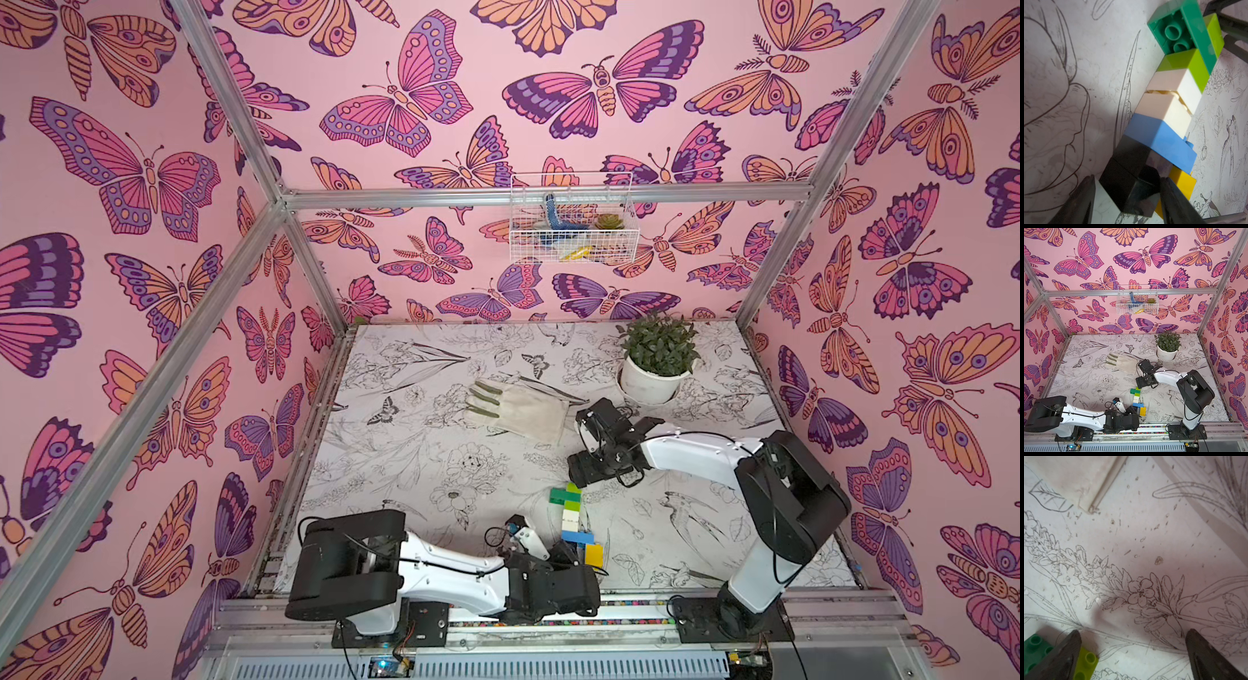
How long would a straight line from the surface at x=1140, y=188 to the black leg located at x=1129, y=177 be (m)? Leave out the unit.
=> 0.009
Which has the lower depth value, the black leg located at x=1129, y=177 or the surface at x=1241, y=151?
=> black leg located at x=1129, y=177
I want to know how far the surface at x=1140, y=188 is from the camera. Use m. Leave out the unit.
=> 0.089
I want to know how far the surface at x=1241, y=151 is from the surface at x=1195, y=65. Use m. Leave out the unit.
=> 0.342
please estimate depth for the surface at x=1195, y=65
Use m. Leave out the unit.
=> 0.106
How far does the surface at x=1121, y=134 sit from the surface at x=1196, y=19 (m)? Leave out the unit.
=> 0.097
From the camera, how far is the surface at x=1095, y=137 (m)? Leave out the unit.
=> 0.096
